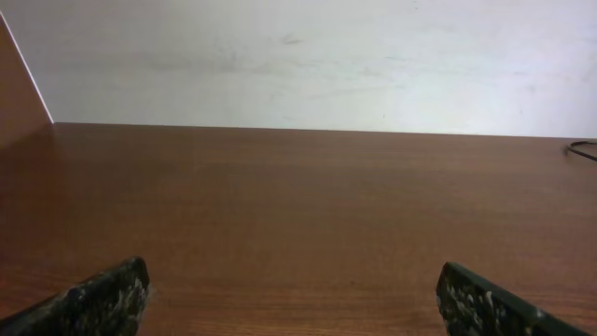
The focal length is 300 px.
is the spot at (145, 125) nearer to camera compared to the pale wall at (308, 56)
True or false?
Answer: false
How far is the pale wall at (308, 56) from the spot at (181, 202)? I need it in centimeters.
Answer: approx. 34.2 cm
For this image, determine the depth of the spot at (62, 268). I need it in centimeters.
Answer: approx. 31.2 cm
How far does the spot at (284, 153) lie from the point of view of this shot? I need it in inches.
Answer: approx. 21.3 in
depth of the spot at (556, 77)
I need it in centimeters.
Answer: approx. 55.4 cm
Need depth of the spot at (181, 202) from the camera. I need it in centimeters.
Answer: approx. 41.4 cm
